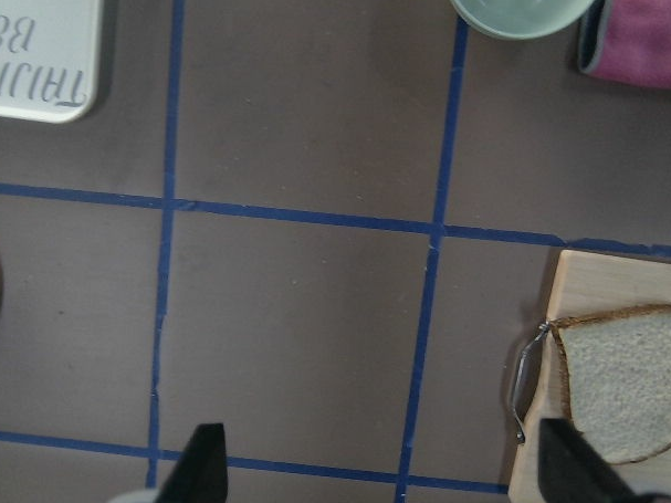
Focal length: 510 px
Query: I want to know how far the spot at (x=24, y=377) is from the camera. Report lengths in centimeters.
Result: About 48.5 centimetres.
Query: depth from camera for the spot at (x=317, y=145)
Report lengths in centimeters.
Result: About 43.3 centimetres.
Query: How far back from the lens is the spot at (x=356, y=198) (centimeters)?
Result: About 43.9 centimetres.
Query: Please tell me the depth of the spot at (x=161, y=20) as seen from the camera. Report lengths in centimeters.
Result: About 42.4 centimetres.
Query: Distance, the spot at (x=189, y=113) to the spot at (x=317, y=145) (centimeters)?
Result: About 11.3 centimetres.
Query: What's the distance to the spot at (x=189, y=113) from the camera position (centimeters)?
Result: About 43.6 centimetres.
Query: What's the distance from my viewpoint to the spot at (x=355, y=197) (centimeters)?
Result: About 43.9 centimetres.
Query: Could you estimate how far the spot at (x=520, y=271) is from the camera (centimeters)?
Result: About 44.3 centimetres.
